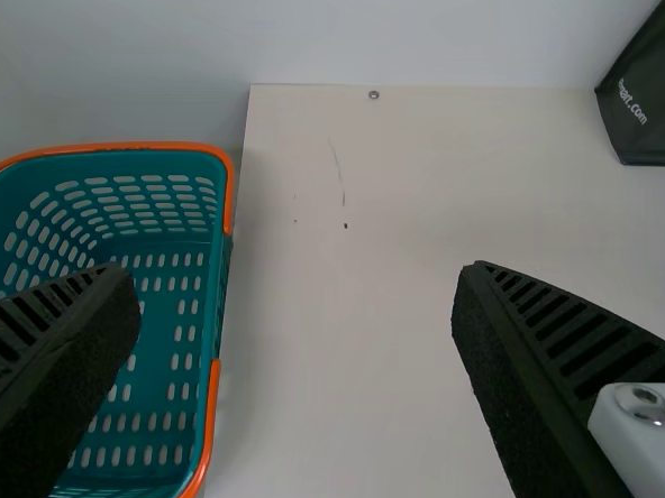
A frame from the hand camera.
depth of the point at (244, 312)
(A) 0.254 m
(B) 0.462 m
(B)
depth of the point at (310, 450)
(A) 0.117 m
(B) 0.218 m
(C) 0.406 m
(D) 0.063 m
(C)
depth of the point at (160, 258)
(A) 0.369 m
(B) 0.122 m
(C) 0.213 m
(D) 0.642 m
(D)
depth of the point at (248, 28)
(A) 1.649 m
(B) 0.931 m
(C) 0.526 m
(C)
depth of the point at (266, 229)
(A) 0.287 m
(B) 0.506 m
(B)
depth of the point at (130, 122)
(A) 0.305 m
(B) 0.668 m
(B)
